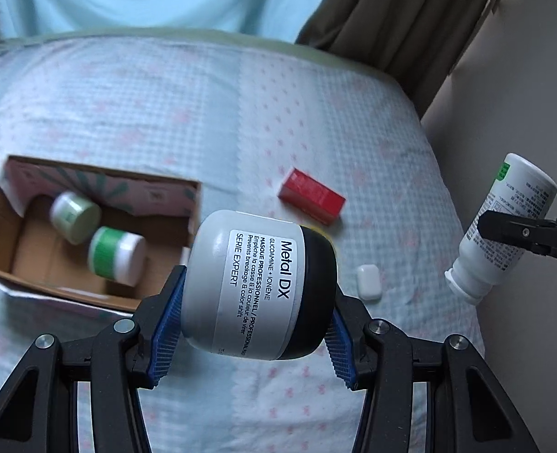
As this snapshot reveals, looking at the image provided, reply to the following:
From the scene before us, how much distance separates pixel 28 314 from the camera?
31.1 cm

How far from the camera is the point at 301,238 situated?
0.342 feet

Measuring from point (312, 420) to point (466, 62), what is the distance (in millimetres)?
1064

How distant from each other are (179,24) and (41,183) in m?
0.78

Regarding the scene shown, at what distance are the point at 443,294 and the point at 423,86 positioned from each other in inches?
26.94

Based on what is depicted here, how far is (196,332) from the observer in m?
0.09

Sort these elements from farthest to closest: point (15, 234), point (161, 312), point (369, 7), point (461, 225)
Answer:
point (461, 225), point (369, 7), point (15, 234), point (161, 312)

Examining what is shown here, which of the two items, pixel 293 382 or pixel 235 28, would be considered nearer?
pixel 293 382

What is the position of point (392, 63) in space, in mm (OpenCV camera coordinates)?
(406, -547, 794)

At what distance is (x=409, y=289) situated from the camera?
538mm

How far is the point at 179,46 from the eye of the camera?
2.189ft

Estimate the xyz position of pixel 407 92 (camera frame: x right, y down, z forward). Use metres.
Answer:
(0.481, -0.472, 0.860)

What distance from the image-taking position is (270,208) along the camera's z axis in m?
0.53

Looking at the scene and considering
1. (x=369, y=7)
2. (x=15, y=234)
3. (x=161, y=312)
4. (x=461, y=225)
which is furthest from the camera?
(x=461, y=225)

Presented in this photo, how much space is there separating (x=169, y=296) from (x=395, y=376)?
0.08 meters

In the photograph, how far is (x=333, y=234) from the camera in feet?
1.79

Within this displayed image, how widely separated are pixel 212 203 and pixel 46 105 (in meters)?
0.53

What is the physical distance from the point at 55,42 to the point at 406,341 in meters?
1.12

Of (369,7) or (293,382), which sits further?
(369,7)

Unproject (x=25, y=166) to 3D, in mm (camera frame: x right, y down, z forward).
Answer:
(-417, -91, 317)

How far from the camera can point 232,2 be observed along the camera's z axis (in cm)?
72.9

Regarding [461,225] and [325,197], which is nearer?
[325,197]

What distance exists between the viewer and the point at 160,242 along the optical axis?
43.3 centimetres
